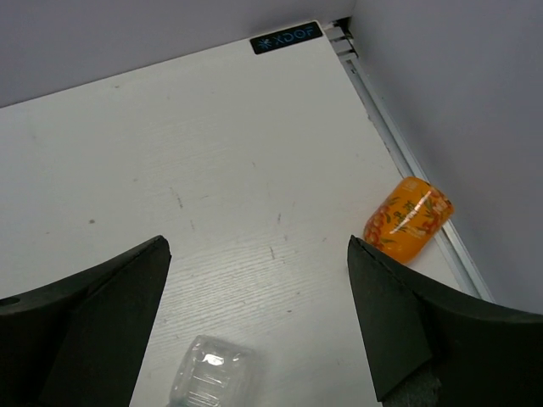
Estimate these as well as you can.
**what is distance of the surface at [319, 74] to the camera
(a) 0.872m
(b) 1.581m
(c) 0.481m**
c

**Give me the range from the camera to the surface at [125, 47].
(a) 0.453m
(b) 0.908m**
a

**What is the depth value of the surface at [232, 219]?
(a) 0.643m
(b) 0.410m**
b

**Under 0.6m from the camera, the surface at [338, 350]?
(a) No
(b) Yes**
b

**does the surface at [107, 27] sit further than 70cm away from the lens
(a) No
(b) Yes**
a

